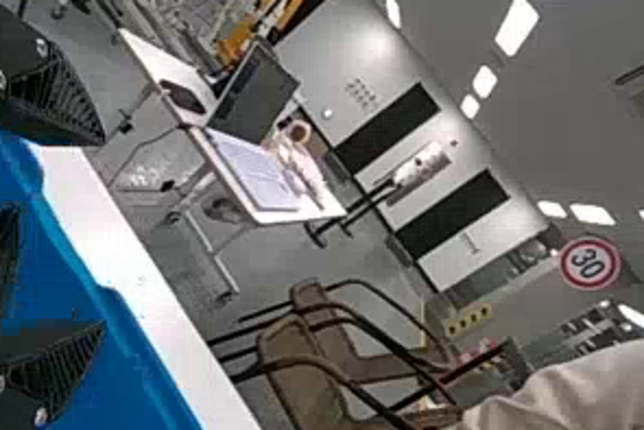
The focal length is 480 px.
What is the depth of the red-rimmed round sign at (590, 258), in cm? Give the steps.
True size: about 44.1 cm
Edges: (590, 239), (590, 289)
Size in the image = 289 - 239 = 50 px
Depth = focal length * true size / size in the image = 480 * 44.1 / 50 = 423.4 cm
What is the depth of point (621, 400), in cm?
62.6
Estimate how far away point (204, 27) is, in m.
5.624
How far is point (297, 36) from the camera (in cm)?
803.3
